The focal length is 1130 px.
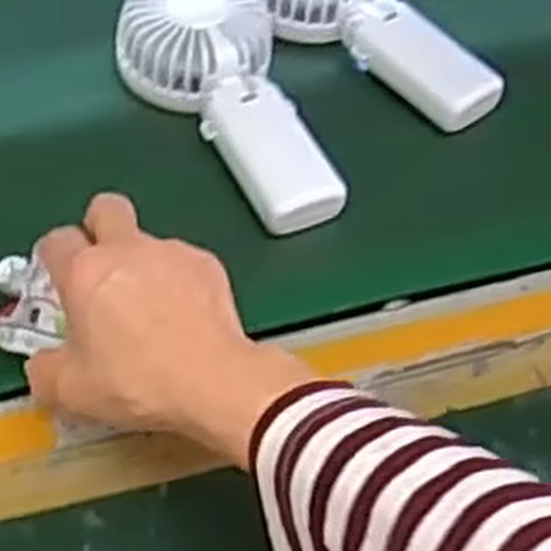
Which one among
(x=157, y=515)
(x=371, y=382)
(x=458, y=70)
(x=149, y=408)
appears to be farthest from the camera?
(x=458, y=70)

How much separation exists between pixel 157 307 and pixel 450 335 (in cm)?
16.8

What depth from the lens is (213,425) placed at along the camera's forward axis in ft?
1.344

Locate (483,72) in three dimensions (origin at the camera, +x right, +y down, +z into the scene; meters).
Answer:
(0.117, -0.114, 0.642)

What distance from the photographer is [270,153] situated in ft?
1.924

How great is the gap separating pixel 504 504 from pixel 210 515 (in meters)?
0.164

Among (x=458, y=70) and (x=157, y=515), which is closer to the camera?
(x=157, y=515)

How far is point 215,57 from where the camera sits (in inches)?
24.15

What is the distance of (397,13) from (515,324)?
0.214 metres

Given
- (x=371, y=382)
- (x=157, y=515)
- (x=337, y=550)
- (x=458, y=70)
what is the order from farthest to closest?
(x=458, y=70) → (x=371, y=382) → (x=157, y=515) → (x=337, y=550)

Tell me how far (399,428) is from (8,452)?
0.185m

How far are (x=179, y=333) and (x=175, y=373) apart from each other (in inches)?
0.67

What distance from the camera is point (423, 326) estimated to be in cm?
54.1

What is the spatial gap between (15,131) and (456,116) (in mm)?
253

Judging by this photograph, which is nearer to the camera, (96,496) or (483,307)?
(96,496)

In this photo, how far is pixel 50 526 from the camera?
0.461 metres

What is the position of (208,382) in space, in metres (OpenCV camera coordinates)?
(-0.025, 0.039, 0.418)

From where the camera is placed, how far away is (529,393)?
53.5cm

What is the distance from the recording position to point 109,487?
0.475 meters

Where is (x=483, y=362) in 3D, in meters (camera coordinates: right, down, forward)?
(0.096, 0.040, 0.538)

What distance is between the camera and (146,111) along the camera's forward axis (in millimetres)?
636

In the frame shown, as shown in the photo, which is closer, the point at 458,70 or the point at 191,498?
the point at 191,498

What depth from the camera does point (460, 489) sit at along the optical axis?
1.140 feet
